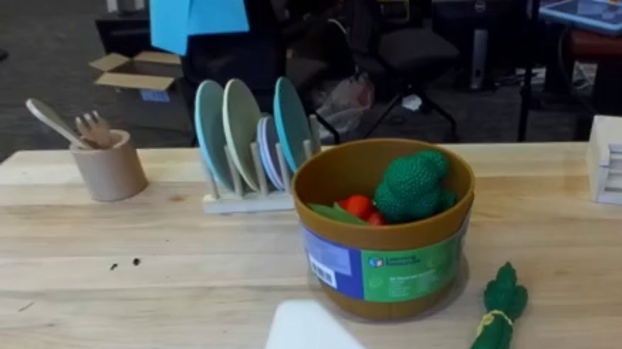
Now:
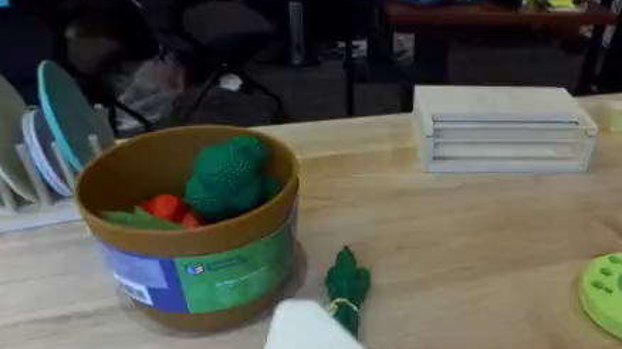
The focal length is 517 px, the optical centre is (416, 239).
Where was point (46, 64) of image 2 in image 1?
[281, 80]
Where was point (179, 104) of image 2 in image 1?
[365, 119]
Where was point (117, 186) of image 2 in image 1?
[321, 184]
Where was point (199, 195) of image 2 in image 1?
[386, 198]
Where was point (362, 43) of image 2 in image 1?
[541, 71]
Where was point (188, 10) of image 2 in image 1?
[384, 36]
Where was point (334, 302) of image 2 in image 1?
[491, 313]
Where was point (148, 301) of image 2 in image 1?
[333, 284]
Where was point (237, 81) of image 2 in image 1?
[418, 102]
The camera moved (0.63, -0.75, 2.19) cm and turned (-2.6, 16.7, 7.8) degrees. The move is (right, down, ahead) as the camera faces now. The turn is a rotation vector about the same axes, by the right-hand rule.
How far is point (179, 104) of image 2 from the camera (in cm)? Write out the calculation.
Match in image 1: (365, 119)
Lens distortion: small
Without the rotation = (365, 119) rotated by (2.6, -16.7, -7.8) degrees = (183, 103)
Parallax in x = 183 − 179 = 4 px, too small to triangulate
Depth by eye ≈ 261.5 cm
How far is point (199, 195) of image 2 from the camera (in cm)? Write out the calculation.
Match in image 1: (386, 198)
Lens distortion: small
Without the rotation = (386, 198) rotated by (2.6, -16.7, -7.8) degrees = (220, 186)
Parallax in x = 220 − 199 = 21 px
Pixels from centre = 220 − 416 = -196 px
Depth = (focal length × move right − pixels from centre × move ahead) / parallax = (517 × 0.63 − (-196) × 2.19) / 21 = (325.71 − (-429.24)) / 21 = 754.95 / 21 = 36.0 cm
